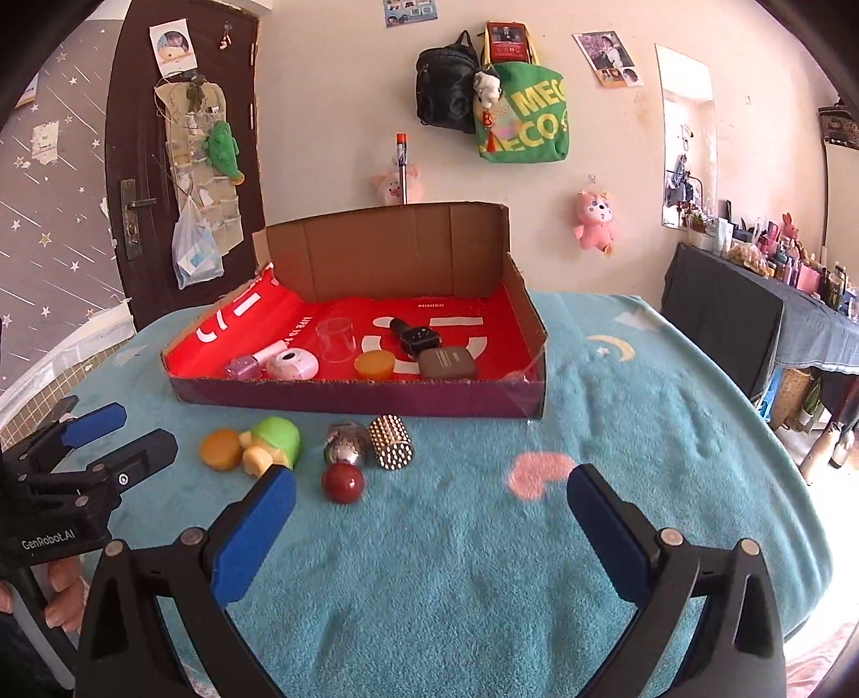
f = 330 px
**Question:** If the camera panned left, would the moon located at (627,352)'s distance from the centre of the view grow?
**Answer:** Yes.

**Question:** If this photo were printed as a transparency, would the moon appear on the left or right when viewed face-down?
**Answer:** Left.

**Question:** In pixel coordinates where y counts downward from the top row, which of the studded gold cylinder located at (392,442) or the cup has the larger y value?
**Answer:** The studded gold cylinder.

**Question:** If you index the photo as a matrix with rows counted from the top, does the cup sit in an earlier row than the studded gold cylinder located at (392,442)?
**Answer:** Yes.

